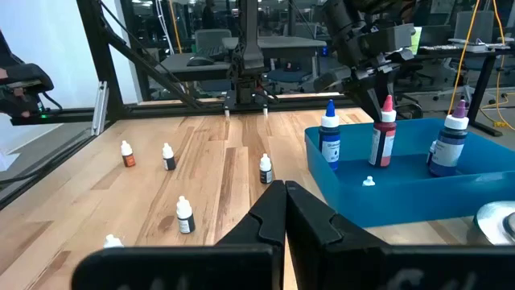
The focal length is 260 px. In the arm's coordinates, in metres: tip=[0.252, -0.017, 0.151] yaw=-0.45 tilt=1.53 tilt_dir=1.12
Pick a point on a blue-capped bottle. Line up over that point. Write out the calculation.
Blue-capped bottle: pixel (329, 134)
Going straight down, the gripper lands: below the picture
Offset right in the picture ≈ 0.100 m
Offset up in the picture ≈ 0.303 m
Picture right, in the arm's axes = (cos(yaw), sin(yaw)) = (cos(-0.45), sin(-0.45)) = (0.900, -0.435)
Picture up, in the arm's axes = (-sin(yaw), cos(yaw)) = (0.435, 0.900)
Move = offset right × picture right + offset up × picture up = 0.100 × (0.900, -0.435) + 0.303 × (0.435, 0.900) = (0.222, 0.229) m
Target = tip + move = (0.252, -0.017) + (0.222, 0.229) = (0.474, 0.212) m
Distance to move = √(0.222² + 0.229²) = 0.319 m
Lined up to begin with (within 0.02 m)? 0.319 ≥ 0.02, so no
